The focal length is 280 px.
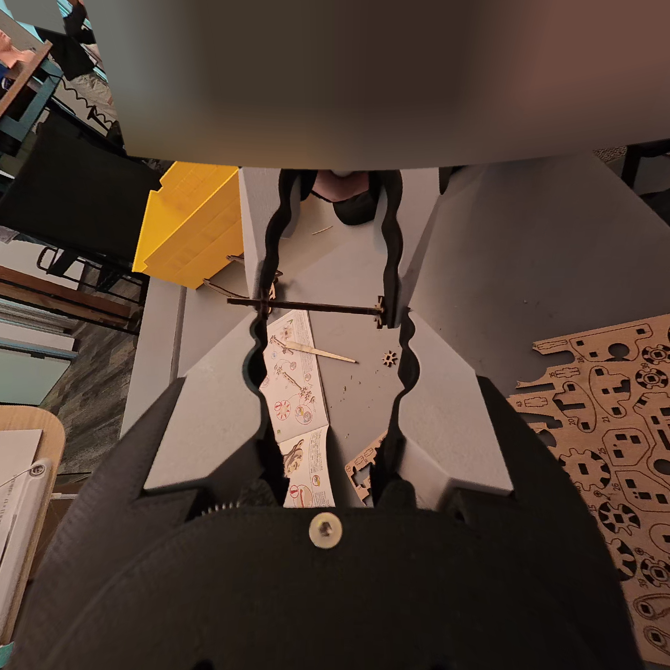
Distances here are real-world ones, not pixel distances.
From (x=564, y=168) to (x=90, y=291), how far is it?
492.2 cm

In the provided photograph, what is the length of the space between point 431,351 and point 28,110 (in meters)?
2.78

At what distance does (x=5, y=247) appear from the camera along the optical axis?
3.40 meters

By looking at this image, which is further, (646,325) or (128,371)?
(128,371)

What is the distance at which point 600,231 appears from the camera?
8.00 inches

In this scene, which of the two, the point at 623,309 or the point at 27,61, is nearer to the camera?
the point at 623,309

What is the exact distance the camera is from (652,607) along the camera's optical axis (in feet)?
0.46

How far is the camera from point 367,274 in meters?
0.31

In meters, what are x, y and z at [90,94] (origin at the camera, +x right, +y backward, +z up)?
(-2.553, -2.940, 2.517)

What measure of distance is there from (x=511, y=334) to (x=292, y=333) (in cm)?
23.2

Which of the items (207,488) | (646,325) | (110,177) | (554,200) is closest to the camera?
(207,488)

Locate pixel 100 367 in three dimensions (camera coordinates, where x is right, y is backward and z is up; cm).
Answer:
(-234.4, -281.2, -32.6)

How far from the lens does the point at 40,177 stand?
78.1 cm

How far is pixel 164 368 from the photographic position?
1.683 feet

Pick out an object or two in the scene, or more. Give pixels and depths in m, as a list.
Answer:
- grey worktop (507,253): 0.235 m
- yellow bin (192,232): 0.417 m
- loose small gear (389,359): 0.263 m

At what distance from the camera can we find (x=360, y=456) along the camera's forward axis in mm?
249

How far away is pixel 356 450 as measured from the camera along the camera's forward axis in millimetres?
256

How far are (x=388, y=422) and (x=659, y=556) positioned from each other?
16.2cm
